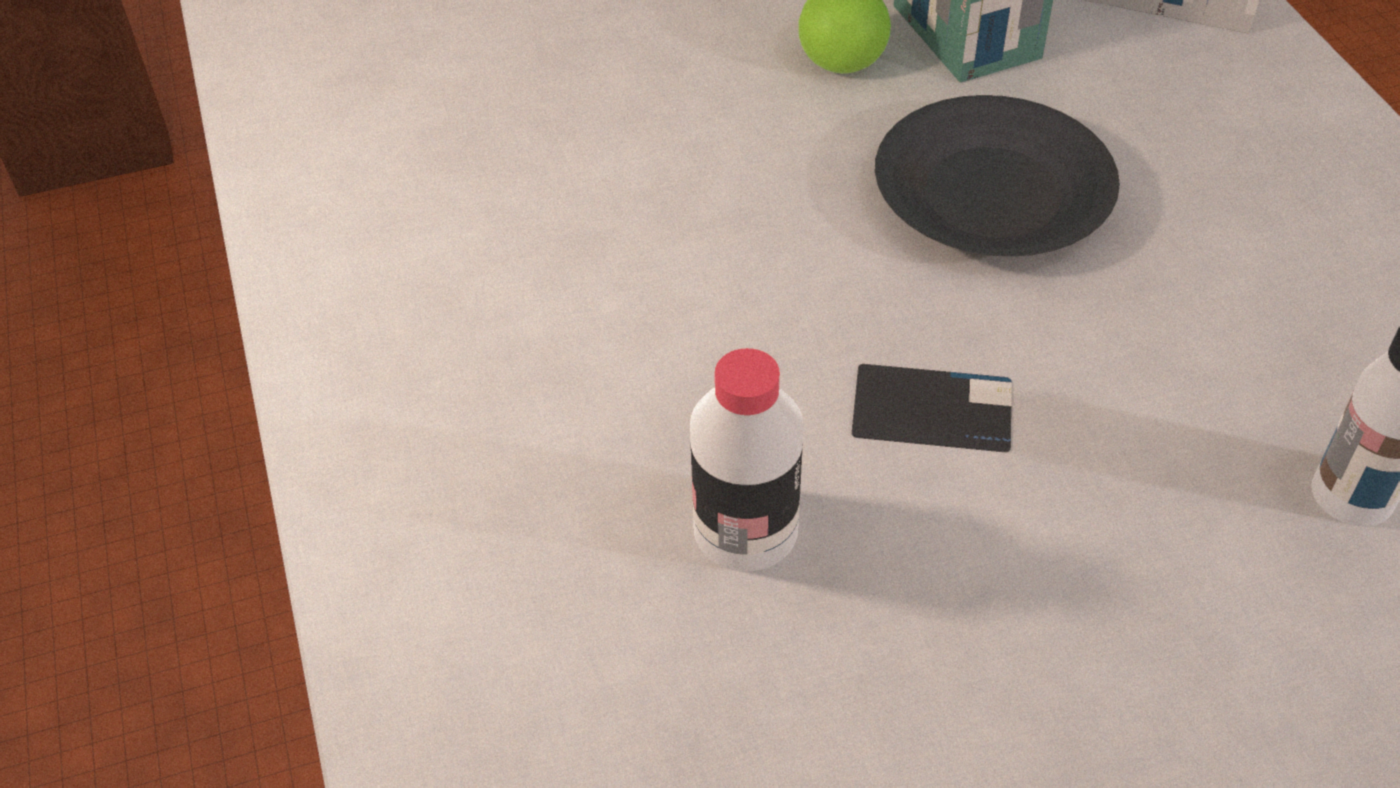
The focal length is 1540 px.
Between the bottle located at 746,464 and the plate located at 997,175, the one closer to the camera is the bottle.
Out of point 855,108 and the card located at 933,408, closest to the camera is the card located at 933,408.
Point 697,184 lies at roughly 98 cm from the camera.
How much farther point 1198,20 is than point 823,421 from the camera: 23 cm.
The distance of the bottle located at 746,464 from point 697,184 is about 31 cm.
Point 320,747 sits 72 cm from the camera.
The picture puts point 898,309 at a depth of 90 cm.
